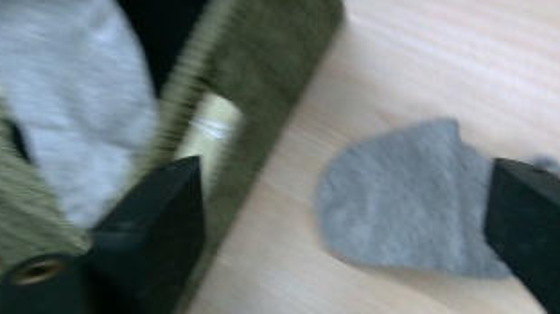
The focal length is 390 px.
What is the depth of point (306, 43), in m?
0.20
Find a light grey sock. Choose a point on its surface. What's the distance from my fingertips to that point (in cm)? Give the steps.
Where the fingertips would meet: pixel (340, 178), depth ~ 11.2 cm
Light grey sock: pixel (60, 43), depth ~ 21.2 cm
Ahead = object depth - fingertip depth = 21.2 - 11.2 = 10.0 cm
Right of the fingertips ~ -14.6 cm
Down from the fingertips ~ -6.8 cm
Straight-line distance = sqrt(ahead**2 + right**2 + down**2) = sqrt(10.0**2 + (-14.6)**2 + (-6.8)**2) = 19.0 cm
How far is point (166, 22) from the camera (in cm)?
23.6
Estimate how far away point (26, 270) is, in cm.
5.9
